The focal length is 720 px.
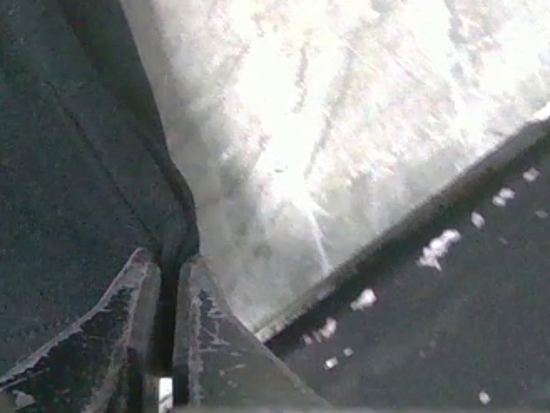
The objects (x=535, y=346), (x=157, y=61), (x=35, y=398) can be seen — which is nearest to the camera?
(x=35, y=398)

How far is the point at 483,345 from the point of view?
0.168m

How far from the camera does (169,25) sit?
14.4 centimetres

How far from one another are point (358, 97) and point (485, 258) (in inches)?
1.78

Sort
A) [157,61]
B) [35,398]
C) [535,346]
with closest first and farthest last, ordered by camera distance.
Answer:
[35,398], [157,61], [535,346]

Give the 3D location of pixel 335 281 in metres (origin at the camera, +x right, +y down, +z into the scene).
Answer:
(0.013, 0.017, 0.163)

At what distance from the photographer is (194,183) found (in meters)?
0.155

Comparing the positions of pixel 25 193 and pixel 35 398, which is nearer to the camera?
pixel 35 398

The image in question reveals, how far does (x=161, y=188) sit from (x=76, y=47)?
1.34 inches

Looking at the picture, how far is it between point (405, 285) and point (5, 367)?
9.6cm

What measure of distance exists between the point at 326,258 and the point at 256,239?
16 mm

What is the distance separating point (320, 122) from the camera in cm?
15.1

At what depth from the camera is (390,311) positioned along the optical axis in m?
0.165

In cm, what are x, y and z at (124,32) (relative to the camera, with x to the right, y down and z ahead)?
(-3.1, -3.5, 14.3)

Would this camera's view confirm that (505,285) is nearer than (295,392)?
No

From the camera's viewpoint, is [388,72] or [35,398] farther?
[388,72]

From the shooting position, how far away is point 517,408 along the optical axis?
0.173 meters

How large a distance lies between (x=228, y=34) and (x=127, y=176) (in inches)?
1.43

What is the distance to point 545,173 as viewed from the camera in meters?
0.156

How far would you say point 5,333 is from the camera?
16.6 centimetres

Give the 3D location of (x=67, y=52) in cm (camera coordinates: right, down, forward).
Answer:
(-4.3, -3.1, 14.3)

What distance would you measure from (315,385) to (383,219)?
0.043m

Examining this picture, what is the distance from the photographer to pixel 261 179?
0.155 meters
